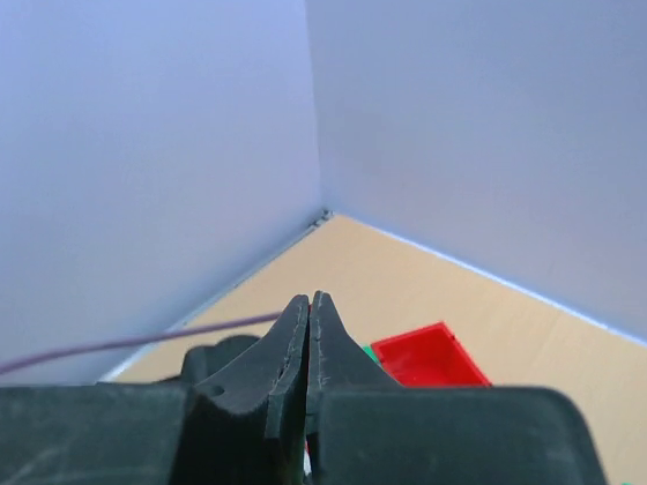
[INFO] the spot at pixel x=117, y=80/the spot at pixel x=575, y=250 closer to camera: the spot at pixel x=117, y=80
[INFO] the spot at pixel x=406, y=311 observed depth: 80.2 centimetres
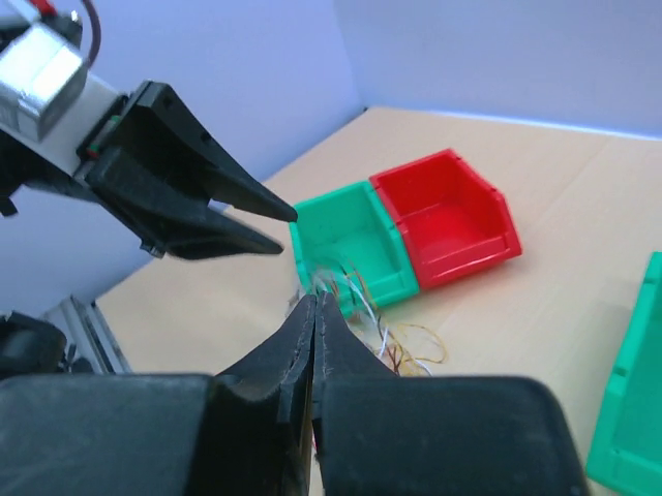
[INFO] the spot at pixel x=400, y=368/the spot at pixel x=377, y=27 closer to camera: the spot at pixel x=400, y=368
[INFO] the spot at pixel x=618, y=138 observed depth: 57.4 centimetres
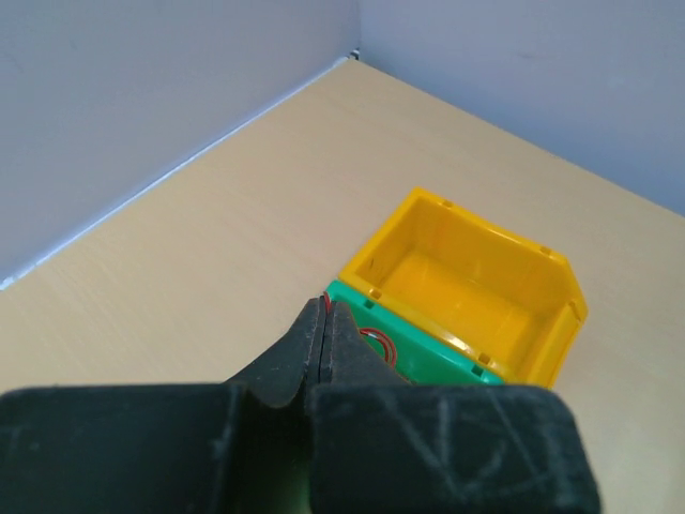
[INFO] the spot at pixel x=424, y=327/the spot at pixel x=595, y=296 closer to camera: the spot at pixel x=424, y=327
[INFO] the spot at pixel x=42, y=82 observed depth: 35.5 centimetres
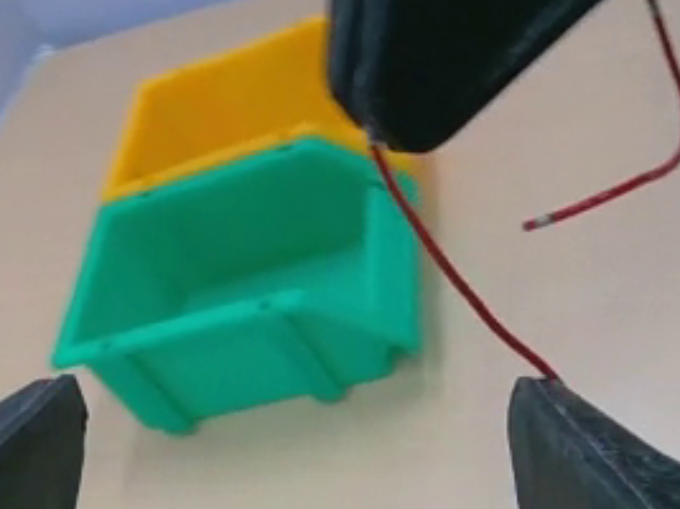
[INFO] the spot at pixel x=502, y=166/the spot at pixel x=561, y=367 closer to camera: the spot at pixel x=561, y=367
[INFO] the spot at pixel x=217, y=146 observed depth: 68.2 centimetres
